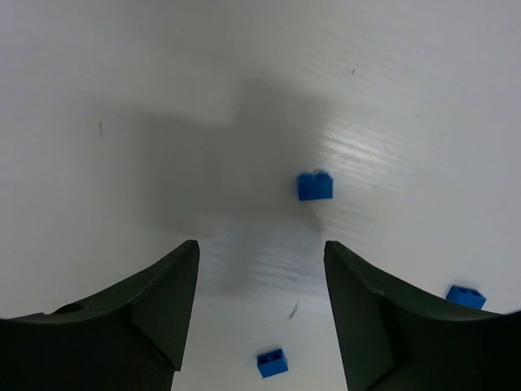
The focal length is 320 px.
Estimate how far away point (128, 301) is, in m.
0.078
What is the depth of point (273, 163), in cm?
14.8
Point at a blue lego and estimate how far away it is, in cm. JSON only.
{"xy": [466, 296], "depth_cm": 17.0}
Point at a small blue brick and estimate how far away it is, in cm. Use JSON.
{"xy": [272, 362], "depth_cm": 18.1}
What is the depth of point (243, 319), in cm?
17.7
